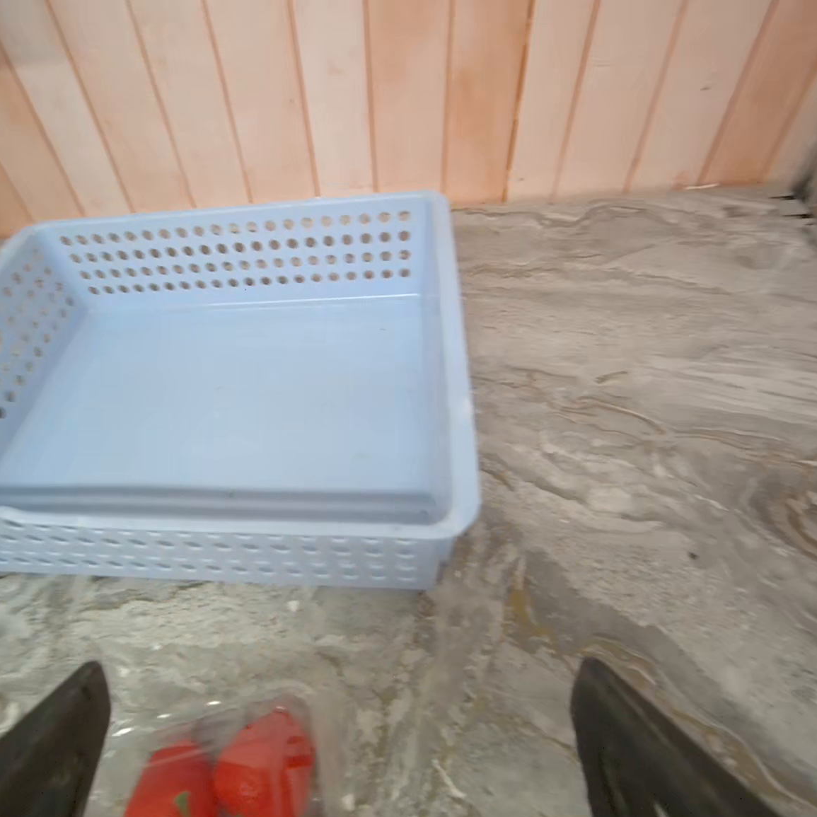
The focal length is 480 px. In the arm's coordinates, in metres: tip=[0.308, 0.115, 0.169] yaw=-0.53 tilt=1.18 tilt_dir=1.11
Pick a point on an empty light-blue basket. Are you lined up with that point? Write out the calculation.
Empty light-blue basket: at (163, 543)
Where the gripper would land if lowered straight down: (402, 786)
Error right in the picture ≈ -0.113 m
Error up in the picture ≈ 0.090 m
Picture right, in the arm's axes = (cos(yaw), sin(yaw)) = (cos(-0.53), sin(-0.53)) = (0.863, -0.506)
Picture up, in the arm's axes = (-sin(yaw), cos(yaw)) = (0.506, 0.863)
Move = error right × picture right + error up × picture up = -0.113 × (0.863, -0.506) + 0.090 × (0.506, 0.863) = (-0.052, 0.135) m
Goal = tip + move = (0.308, 0.115) + (-0.052, 0.135) = (0.256, 0.250) m
Length of the move = √((-0.052)² + 0.135²) = 0.145 m
Lined up (within 0.02 m)? 0.145 ≥ 0.02, so no
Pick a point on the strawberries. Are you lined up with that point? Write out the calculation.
Strawberries: at (250, 764)
Where the gripper would land if lowered straight down: (402, 786)
Error right in the picture ≈ -0.060 m
Error up in the picture ≈ 0.004 m
Picture right, in the arm's axes = (cos(yaw), sin(yaw)) = (cos(-0.53), sin(-0.53)) = (0.863, -0.506)
Picture up, in the arm's axes = (-sin(yaw), cos(yaw)) = (0.506, 0.863)
Move = error right × picture right + error up × picture up = -0.060 × (0.863, -0.506) + 0.004 × (0.506, 0.863) = (-0.050, 0.034) m
Goal = tip + move = (0.308, 0.115) + (-0.050, 0.034) = (0.258, 0.149) m
Length of the move = √((-0.050)² + 0.034²) = 0.060 m
Lined up (within 0.02 m)? 0.060 ≥ 0.02, so no
